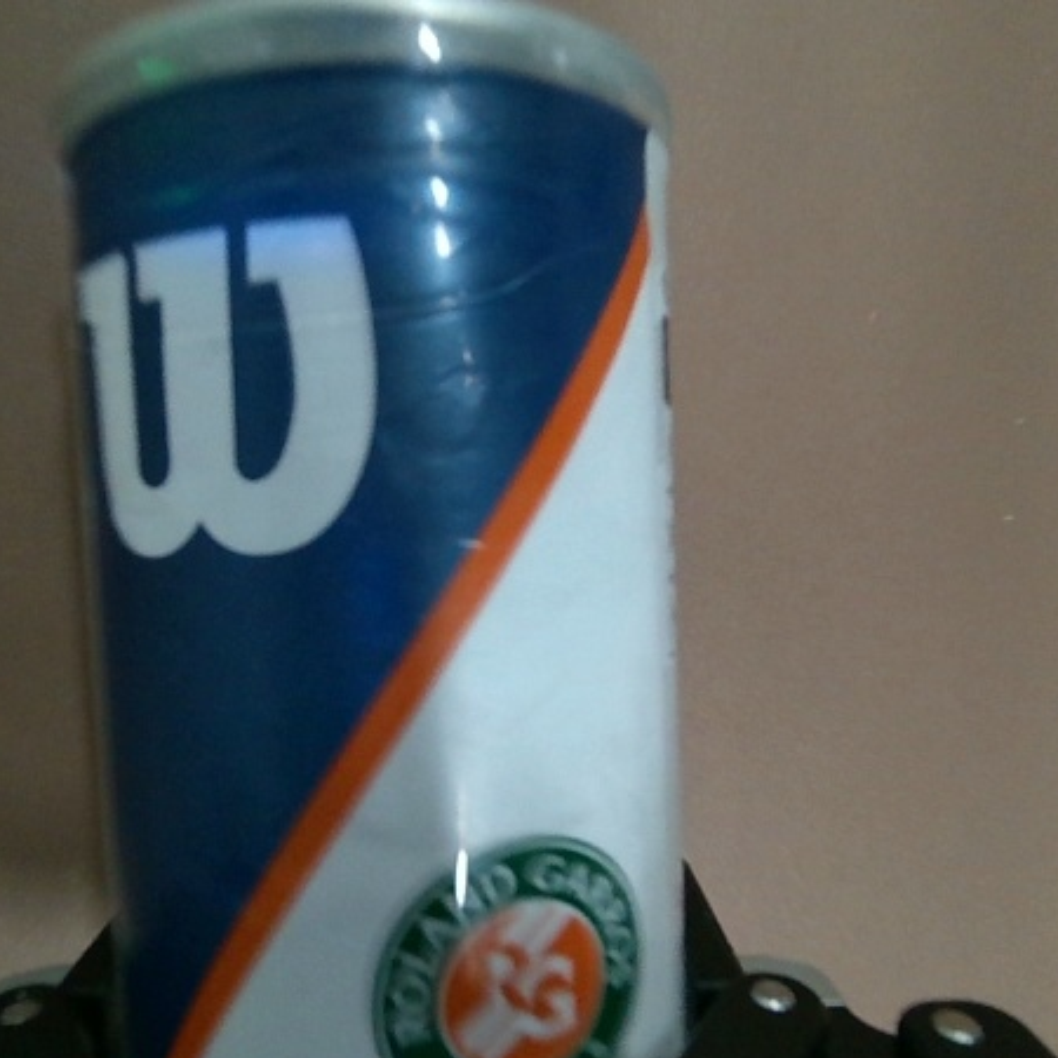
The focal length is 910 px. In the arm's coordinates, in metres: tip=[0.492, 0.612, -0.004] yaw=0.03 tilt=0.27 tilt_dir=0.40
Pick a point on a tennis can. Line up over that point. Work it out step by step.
Tennis can: at (363, 588)
Spot straight below the gripper: (414, 882)
Offset right in the picture ≈ -0.019 m
Offset up in the picture ≈ 0.060 m
Picture right, in the arm's axes = (cos(yaw), sin(yaw)) = (cos(0.03), sin(0.03)) = (1.000, 0.030)
Picture up, in the arm's axes = (-sin(yaw), cos(yaw)) = (-0.030, 1.000)
Move = offset right * picture right + offset up * picture up = -0.019 * (1.000, 0.030) + 0.060 * (-0.030, 1.000) = (-0.021, 0.059) m
New position = tip + move = (0.492, 0.612) + (-0.021, 0.059) = (0.471, 0.671) m
Length of the move = sqrt((-0.021)^2 + 0.059^2) = 0.063 m
Lined up before moving (within 0.02 m)? 0.063 >= 0.02, so no
